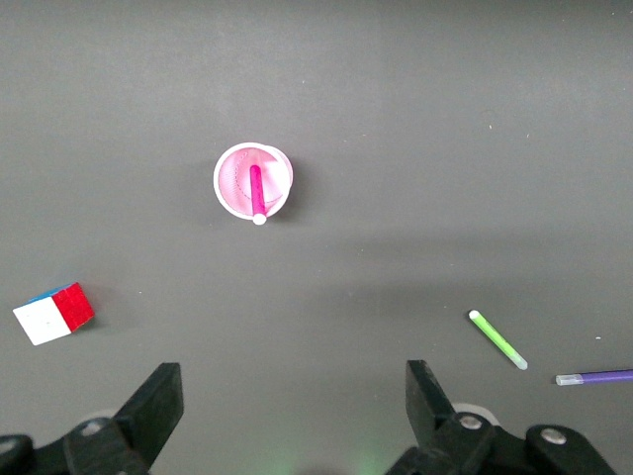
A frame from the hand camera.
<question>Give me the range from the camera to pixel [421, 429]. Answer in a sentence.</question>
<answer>Relative to the camera, pixel [421, 429] sits at a depth of 0.128 m.</answer>
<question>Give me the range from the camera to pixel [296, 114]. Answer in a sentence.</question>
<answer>Relative to the camera, pixel [296, 114] sits at a depth of 0.523 m.</answer>
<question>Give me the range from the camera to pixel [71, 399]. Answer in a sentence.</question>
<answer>Relative to the camera, pixel [71, 399] sits at a depth of 0.640 m.</answer>
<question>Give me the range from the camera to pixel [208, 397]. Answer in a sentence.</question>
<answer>Relative to the camera, pixel [208, 397] sits at a depth of 0.637 m.</answer>
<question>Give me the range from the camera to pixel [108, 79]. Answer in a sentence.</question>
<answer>Relative to the camera, pixel [108, 79] sits at a depth of 0.514 m.</answer>
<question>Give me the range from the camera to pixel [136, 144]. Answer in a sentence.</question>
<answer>Relative to the camera, pixel [136, 144] sits at a depth of 0.536 m.</answer>
